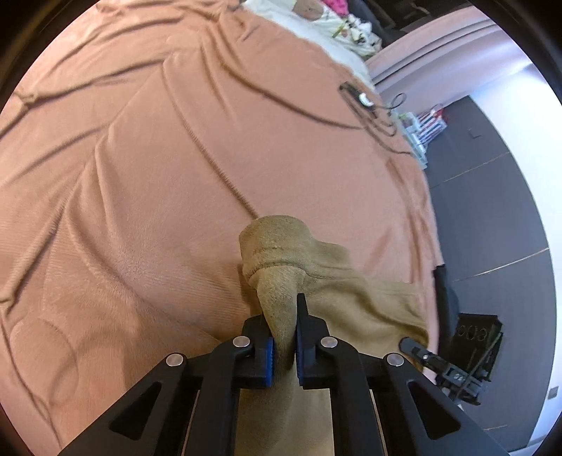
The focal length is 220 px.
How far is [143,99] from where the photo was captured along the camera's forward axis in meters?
0.136

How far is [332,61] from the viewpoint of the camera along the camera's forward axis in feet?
1.497

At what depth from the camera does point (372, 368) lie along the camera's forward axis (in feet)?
0.210

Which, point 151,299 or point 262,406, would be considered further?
point 151,299

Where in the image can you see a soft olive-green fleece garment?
[337, 281]

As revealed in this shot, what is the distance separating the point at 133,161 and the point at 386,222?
1.164ft

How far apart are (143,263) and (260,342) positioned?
3.42 inches

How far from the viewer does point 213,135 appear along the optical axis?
0.564 feet

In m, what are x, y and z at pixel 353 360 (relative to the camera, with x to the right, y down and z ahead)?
(0.025, 0.040, 0.064)

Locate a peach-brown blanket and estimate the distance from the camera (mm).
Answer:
[141,175], 124 mm

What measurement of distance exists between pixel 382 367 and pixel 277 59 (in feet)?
1.364

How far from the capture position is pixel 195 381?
2.37 inches

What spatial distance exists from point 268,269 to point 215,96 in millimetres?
204

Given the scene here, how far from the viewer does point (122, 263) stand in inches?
4.06

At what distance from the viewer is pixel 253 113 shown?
8.43 inches

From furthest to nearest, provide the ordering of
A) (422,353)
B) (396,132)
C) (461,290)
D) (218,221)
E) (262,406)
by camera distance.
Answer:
(461,290)
(396,132)
(422,353)
(218,221)
(262,406)

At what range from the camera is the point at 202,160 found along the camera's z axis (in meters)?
0.160

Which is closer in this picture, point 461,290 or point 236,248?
point 236,248

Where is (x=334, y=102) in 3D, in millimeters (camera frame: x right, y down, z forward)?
(101, -270, 342)
